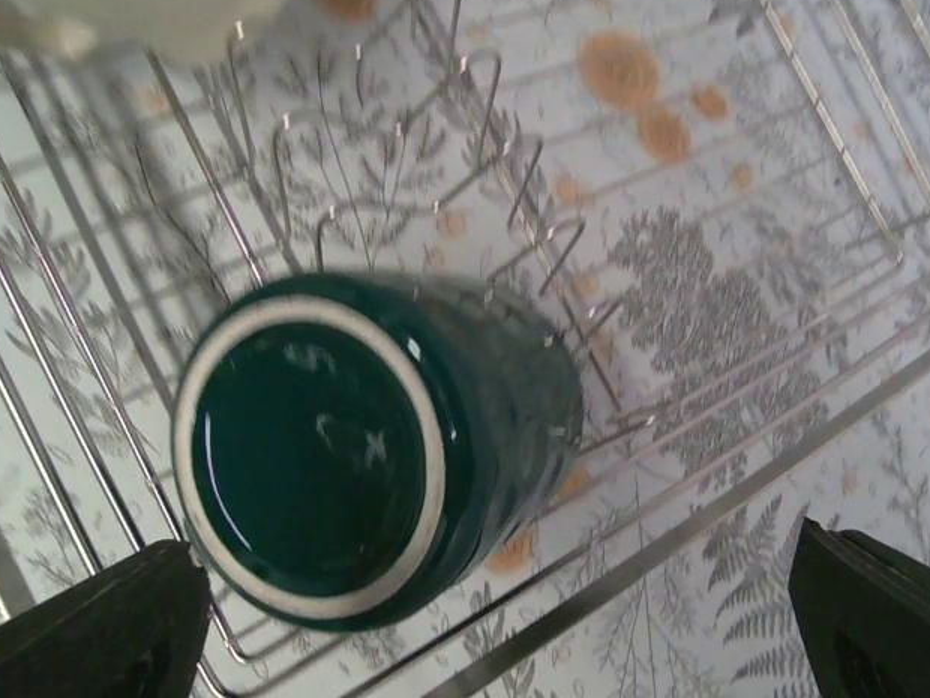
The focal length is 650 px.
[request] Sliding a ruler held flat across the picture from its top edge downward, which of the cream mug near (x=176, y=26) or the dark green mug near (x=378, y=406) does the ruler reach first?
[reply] the cream mug
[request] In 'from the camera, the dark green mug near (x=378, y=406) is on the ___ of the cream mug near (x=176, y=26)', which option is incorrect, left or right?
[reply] left
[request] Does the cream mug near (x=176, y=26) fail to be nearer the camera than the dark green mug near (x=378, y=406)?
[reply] yes
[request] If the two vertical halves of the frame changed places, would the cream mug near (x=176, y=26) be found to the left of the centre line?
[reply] no
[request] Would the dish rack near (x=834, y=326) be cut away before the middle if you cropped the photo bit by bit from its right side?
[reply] yes
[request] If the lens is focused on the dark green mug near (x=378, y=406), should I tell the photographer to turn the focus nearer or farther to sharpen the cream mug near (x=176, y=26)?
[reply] farther
